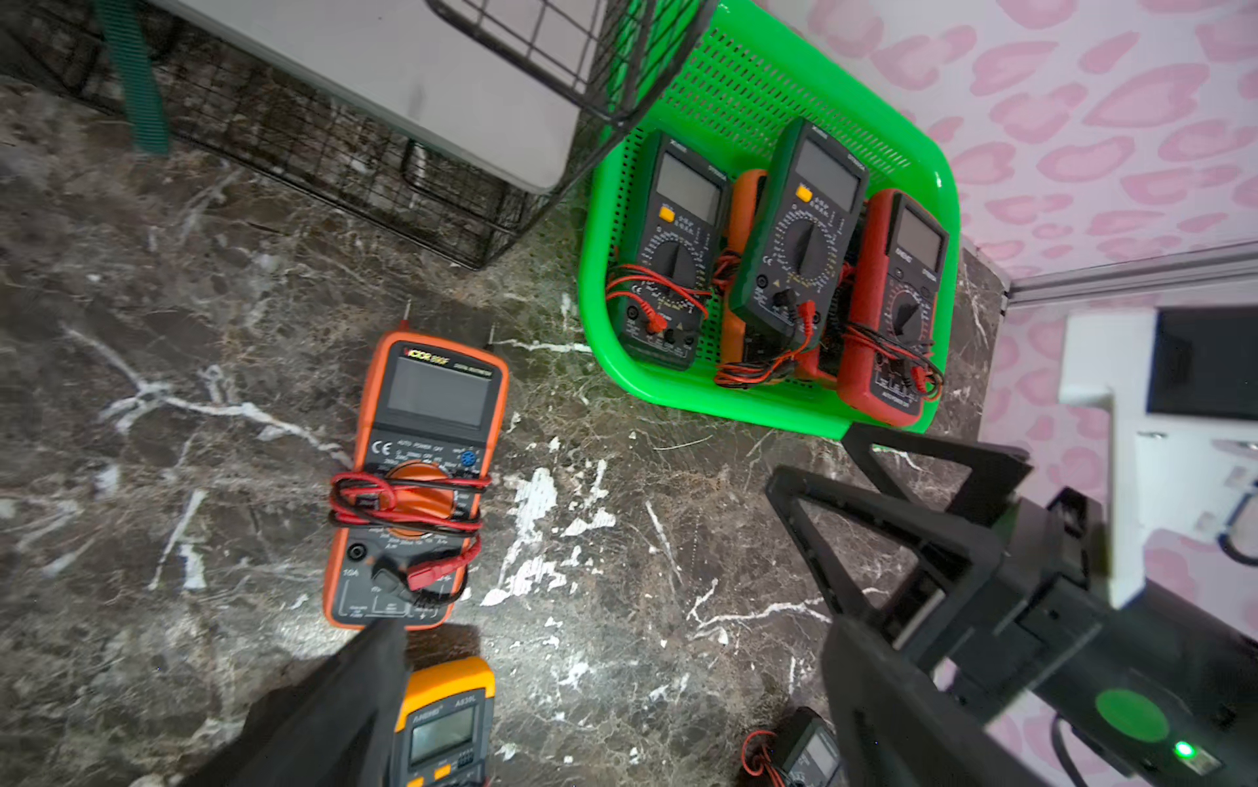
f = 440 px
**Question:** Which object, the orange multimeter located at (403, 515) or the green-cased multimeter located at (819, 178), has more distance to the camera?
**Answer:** the green-cased multimeter

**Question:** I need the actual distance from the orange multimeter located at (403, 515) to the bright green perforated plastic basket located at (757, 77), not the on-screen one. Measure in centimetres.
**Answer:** 37.3cm

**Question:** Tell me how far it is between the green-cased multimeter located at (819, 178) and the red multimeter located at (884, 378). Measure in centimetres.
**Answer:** 16.6cm

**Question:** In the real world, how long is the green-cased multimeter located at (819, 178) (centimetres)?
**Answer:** 16.5cm

